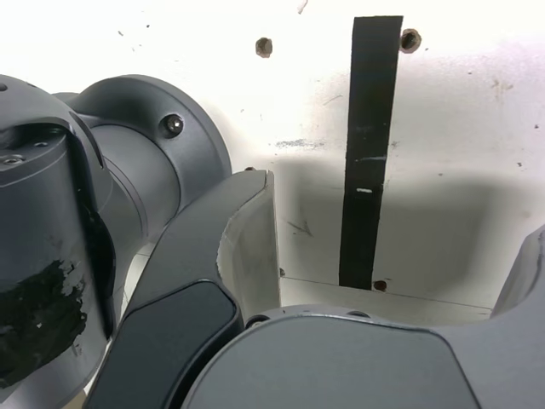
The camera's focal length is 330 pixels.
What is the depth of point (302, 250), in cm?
20.7
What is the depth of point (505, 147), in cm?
14.9
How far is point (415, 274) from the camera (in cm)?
19.4
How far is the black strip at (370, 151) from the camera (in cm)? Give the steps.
Actual size ≈ 2.0 cm
Opposite edges: (346, 148), (386, 153)
Apparent size = √((386 − 346)² + (153 − 148)²) = 40 px
Distance from the camera = focal length × actual size / apparent size = 330 × 2.0 / 40 = 16.5 cm
